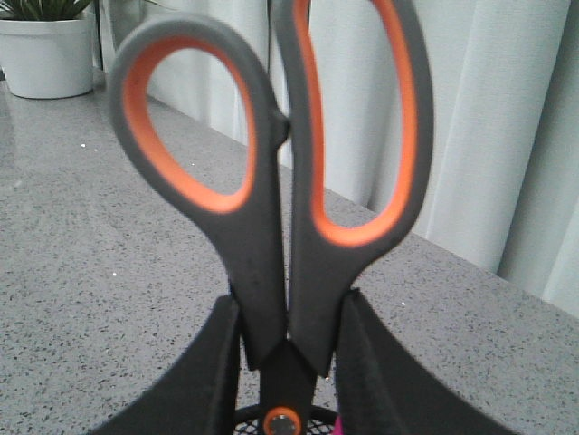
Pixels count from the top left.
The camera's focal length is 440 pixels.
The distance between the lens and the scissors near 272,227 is 103 mm.
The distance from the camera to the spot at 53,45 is 739 mm.
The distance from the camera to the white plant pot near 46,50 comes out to 737 mm.
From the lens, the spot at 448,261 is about 419 mm away.
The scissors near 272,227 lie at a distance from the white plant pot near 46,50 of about 796 mm.
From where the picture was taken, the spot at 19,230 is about 416 mm away.
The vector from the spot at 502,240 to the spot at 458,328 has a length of 112 mm.
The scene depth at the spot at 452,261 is 419 mm.
